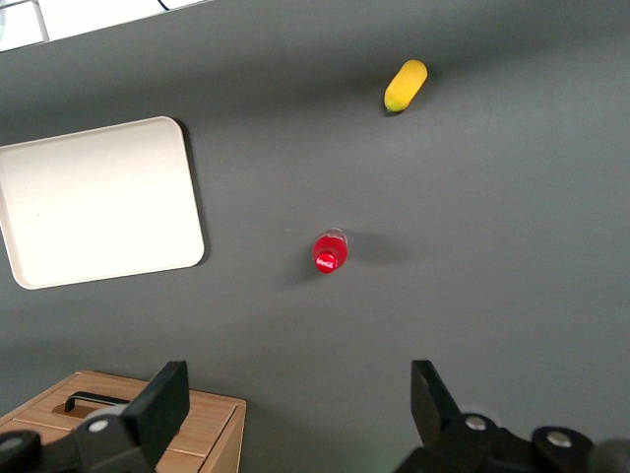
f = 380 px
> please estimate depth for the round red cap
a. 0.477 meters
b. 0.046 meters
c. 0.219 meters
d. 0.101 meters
a
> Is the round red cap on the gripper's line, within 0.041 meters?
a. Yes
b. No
a
